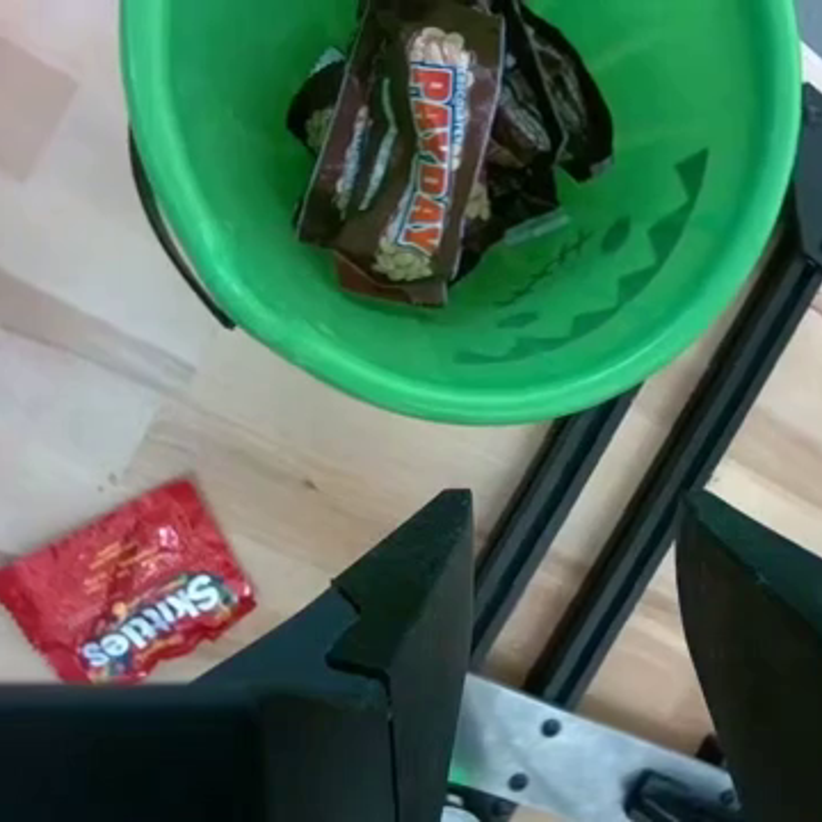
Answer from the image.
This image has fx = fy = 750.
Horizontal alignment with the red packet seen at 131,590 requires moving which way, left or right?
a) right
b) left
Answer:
b
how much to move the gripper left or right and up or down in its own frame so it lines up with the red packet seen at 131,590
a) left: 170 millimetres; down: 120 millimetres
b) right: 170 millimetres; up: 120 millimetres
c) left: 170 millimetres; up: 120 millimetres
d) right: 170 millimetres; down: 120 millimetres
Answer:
a
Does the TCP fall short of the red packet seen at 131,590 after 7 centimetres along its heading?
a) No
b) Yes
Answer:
b
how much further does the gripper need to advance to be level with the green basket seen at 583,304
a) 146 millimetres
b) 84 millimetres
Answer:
a
